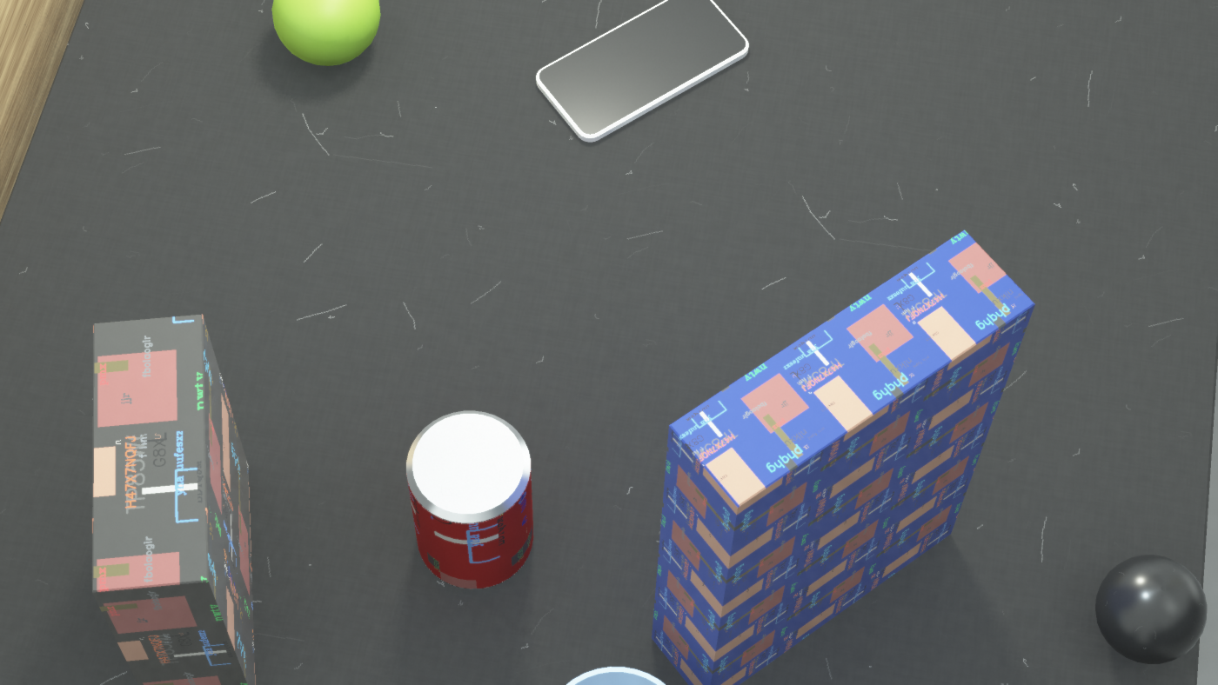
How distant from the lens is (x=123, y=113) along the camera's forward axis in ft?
5.130

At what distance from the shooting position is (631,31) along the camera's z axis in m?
1.593

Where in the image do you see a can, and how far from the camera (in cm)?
[471, 499], 130.3 cm

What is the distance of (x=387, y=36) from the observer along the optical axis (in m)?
1.599

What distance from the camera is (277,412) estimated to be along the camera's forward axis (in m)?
1.452

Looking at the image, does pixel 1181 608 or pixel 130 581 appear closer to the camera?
pixel 130 581

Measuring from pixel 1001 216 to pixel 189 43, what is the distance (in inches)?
23.26

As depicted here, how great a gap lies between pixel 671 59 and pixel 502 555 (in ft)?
1.367

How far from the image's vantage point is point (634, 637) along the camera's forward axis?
138.0 cm

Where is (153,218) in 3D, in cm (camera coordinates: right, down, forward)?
(-31.3, -8.5, 152.2)

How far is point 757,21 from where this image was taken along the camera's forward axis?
5.281ft

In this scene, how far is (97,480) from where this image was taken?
47.48 inches

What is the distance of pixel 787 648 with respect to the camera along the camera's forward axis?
1374mm

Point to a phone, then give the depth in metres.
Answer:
(640, 65), 1.579 metres

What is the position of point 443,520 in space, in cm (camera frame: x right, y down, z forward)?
(-9.7, 10.5, 130.3)

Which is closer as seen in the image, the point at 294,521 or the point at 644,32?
the point at 294,521

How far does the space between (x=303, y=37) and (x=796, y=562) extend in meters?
0.549

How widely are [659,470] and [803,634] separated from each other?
0.146m

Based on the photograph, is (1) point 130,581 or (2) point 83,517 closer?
(1) point 130,581
